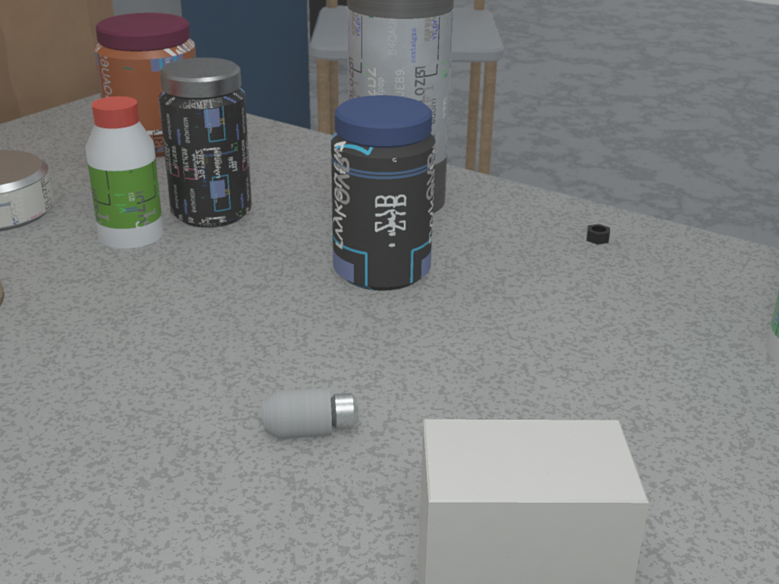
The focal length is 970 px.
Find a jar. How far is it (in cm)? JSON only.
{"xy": [205, 141], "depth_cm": 67.8}
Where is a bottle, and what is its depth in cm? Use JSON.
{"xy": [123, 176], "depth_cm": 65.9}
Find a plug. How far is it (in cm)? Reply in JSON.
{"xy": [308, 412], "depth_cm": 48.4}
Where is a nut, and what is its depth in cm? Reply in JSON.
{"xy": [598, 234], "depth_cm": 69.5}
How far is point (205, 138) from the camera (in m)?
0.68
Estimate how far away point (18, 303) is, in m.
0.61
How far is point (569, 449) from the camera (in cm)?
36.6
